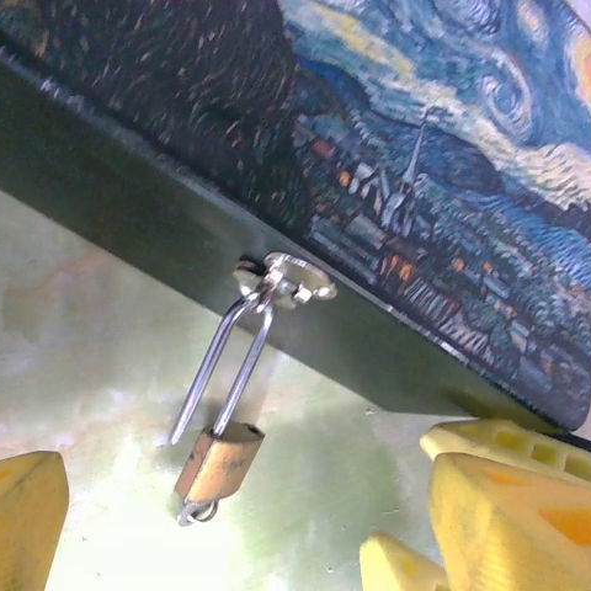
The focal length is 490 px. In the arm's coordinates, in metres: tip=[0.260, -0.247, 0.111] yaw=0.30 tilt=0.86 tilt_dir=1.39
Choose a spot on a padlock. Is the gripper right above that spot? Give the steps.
Padlock: at (217, 462)
Going straight down, the gripper lands at: (124, 425)
Offset right in the image ≈ 0.028 m
Offset up in the image ≈ -0.012 m
Image right, in the arm's axes = (cos(yaw), sin(yaw)) = (cos(0.30), sin(0.30)) = (0.955, 0.296)
Image up, in the arm's axes = (-sin(yaw), cos(yaw)) = (-0.296, 0.955)
Move = offset right × image right + offset up × image up = 0.028 × (0.955, 0.296) + (-0.012) × (-0.296, 0.955) = (0.030, -0.003) m
Goal = tip + move = (0.260, -0.247) + (0.030, -0.003) = (0.290, -0.250) m
Distance to move = √(0.030² + (-0.003)²) = 0.030 m
Lined up (within 0.02 m)? 0.030 ≥ 0.02, so no
